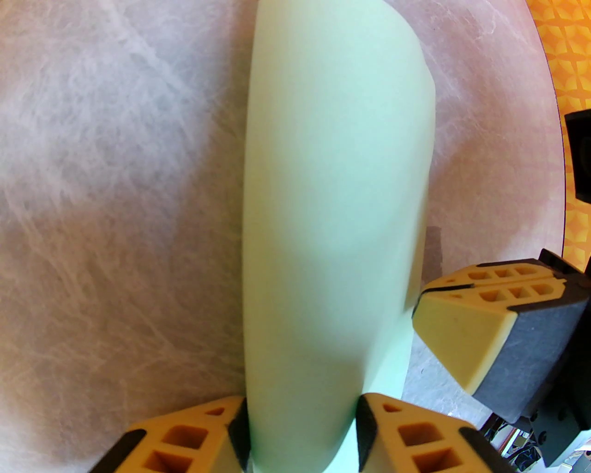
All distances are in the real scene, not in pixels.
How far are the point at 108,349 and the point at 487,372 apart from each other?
0.392 ft

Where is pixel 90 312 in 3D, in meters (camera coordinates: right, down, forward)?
(-0.050, 0.016, 0.063)

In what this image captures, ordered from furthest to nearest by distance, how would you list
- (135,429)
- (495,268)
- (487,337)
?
(495,268), (487,337), (135,429)

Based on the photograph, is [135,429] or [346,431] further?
[346,431]

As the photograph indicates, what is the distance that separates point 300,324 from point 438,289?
62mm

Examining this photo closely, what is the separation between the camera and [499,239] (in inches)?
6.92

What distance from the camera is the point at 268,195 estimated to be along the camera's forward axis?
2.77 inches

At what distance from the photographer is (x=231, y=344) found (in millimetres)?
85

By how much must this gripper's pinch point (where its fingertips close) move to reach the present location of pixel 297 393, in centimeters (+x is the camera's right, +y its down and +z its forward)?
(0.7, -0.5, -1.2)

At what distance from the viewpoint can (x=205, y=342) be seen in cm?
8.1

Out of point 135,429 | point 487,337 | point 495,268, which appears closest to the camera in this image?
point 135,429

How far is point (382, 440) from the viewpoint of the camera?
0.201 feet

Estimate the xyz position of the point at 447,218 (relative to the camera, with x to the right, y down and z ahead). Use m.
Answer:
(0.073, -0.013, 0.133)

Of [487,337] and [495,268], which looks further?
[495,268]

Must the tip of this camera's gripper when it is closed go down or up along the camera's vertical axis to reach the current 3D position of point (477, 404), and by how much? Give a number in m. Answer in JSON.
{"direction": "down", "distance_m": 0.110}

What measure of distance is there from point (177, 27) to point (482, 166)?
0.164 metres

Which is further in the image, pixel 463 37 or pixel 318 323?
pixel 463 37

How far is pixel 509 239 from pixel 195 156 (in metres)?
0.220

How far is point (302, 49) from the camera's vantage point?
63 mm

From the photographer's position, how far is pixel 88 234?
6.1 centimetres

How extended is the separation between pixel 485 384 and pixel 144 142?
131 millimetres

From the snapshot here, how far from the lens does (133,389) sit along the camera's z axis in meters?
0.071

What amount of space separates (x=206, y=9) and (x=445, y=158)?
11.6 centimetres

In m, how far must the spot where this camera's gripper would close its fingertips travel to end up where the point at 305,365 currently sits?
0.021

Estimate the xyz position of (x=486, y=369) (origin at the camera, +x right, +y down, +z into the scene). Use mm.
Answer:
(68, 43, 85)

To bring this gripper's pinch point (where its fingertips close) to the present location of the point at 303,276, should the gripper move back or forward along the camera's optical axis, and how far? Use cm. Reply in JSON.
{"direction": "back", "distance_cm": 1.7}

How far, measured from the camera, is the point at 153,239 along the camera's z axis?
70mm
